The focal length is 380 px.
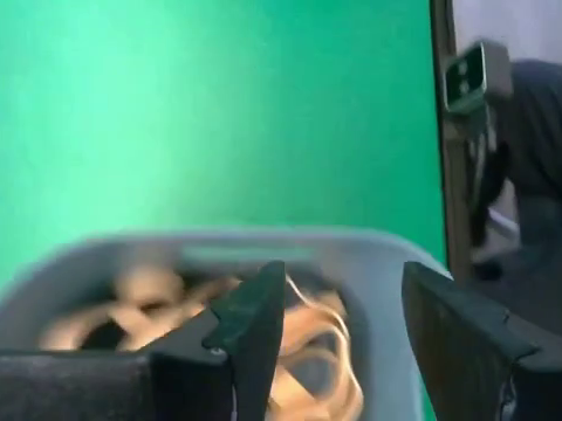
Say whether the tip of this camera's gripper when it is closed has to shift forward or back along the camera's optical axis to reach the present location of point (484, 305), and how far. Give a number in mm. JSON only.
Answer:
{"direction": "back", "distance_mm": 35}

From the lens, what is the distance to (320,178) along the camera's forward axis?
0.29 meters

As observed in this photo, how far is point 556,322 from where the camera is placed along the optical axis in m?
0.56

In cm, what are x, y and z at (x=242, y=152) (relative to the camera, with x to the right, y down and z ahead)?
(-2.7, -4.2, 27.7)

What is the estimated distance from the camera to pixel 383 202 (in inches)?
11.59

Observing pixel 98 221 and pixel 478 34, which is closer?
pixel 98 221

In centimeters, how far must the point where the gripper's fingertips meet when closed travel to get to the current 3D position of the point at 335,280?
10.1

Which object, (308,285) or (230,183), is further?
(230,183)

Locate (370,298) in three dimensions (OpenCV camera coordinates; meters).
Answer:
(0.048, 0.047, 0.200)

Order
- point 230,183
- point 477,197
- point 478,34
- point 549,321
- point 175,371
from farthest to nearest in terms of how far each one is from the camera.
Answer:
point 478,34 → point 549,321 → point 477,197 → point 230,183 → point 175,371

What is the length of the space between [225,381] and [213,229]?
207mm

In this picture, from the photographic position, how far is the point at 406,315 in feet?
0.30

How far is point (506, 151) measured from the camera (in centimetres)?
71.0

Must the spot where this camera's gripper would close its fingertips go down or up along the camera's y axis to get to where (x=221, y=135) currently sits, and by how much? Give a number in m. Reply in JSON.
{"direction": "up", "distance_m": 0.075}

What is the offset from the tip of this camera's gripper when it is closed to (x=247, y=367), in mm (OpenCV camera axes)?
(-21, 9, -37)

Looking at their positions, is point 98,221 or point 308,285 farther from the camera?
point 98,221

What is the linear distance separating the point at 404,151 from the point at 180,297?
0.21 m

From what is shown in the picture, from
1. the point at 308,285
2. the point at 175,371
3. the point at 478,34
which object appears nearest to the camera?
the point at 175,371

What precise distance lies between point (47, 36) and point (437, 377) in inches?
12.01

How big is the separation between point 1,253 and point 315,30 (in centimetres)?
27.2

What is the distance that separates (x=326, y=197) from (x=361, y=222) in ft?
0.11

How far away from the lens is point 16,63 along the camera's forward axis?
0.834 feet

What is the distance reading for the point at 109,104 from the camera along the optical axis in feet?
0.86

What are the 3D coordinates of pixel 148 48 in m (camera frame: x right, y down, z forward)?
(-0.095, -0.116, 0.276)

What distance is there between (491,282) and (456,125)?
45.4cm

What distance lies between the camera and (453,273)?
295 mm

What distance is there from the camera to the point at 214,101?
27.9 cm
